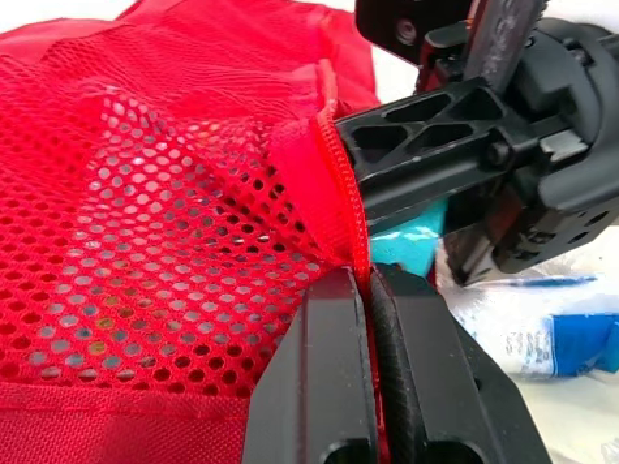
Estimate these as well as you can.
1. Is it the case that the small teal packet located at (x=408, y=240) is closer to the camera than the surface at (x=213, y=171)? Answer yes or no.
Yes
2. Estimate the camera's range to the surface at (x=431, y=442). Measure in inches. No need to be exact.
Depth: 2 in.
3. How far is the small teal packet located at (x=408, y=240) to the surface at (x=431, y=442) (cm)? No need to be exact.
Roughly 6 cm.
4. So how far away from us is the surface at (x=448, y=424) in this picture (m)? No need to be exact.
The camera is 0.06 m from the surface at (x=448, y=424).
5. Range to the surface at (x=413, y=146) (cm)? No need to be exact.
11 cm or so.
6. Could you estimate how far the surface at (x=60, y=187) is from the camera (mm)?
That's 141 mm.
